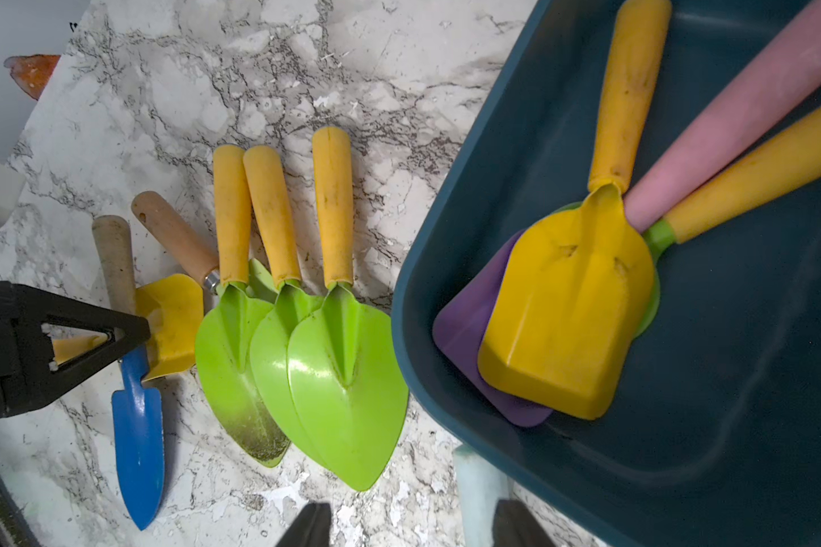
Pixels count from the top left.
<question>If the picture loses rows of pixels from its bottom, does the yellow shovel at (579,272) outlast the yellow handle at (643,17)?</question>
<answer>no</answer>
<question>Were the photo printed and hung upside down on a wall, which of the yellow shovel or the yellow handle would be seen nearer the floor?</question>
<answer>the yellow handle</answer>
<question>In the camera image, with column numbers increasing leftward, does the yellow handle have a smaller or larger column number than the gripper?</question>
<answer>smaller</answer>
